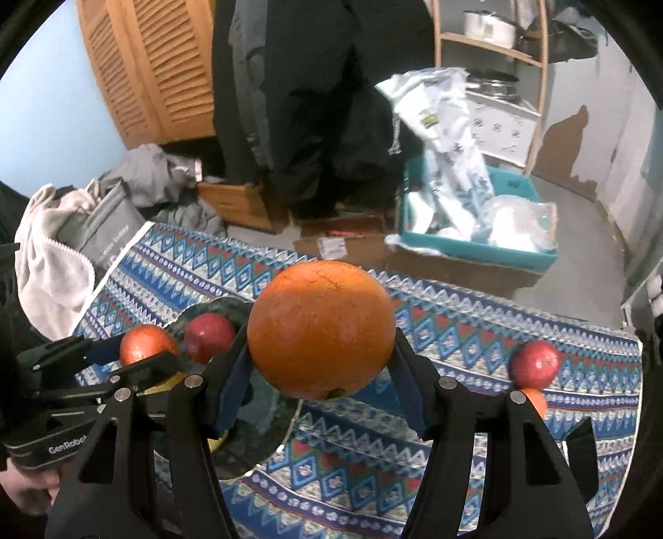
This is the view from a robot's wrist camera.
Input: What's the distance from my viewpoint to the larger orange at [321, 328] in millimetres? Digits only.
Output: 78
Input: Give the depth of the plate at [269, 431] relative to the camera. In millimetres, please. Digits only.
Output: 252
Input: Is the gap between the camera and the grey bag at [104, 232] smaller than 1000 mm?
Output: yes
